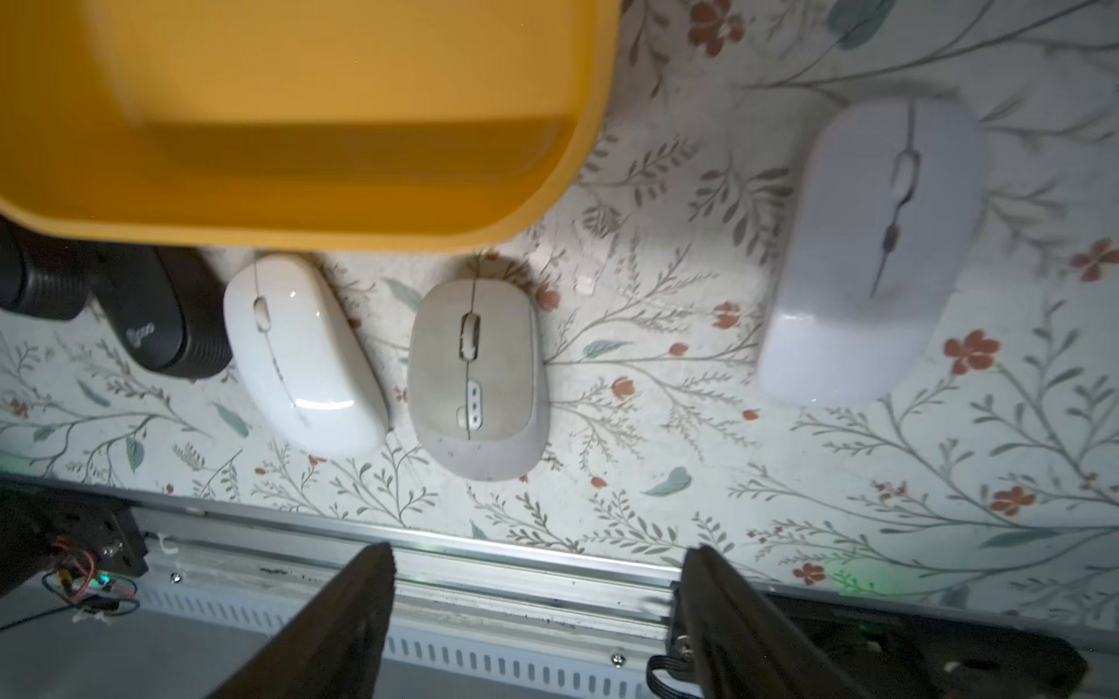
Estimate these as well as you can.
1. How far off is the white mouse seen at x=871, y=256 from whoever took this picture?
Approximately 14.1 cm.
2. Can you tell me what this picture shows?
Several computer mice lie on a floral-patterned surface beside a yellow-orange tray, with dark gripper fingers and a metal rail along the bottom edge.
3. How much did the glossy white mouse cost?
Can't tell from the photo.
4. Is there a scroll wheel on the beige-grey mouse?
Yes, it has a scroll wheel between its two buttons.
